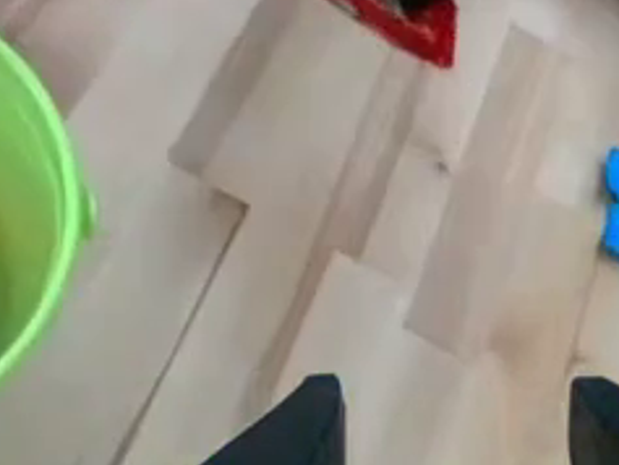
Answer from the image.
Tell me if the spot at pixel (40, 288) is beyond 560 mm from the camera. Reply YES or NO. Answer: NO
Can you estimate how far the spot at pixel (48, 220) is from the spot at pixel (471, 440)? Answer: My estimate is 216 mm.
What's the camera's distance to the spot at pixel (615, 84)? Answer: The depth is 515 mm.
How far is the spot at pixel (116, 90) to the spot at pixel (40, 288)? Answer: It's about 155 mm.
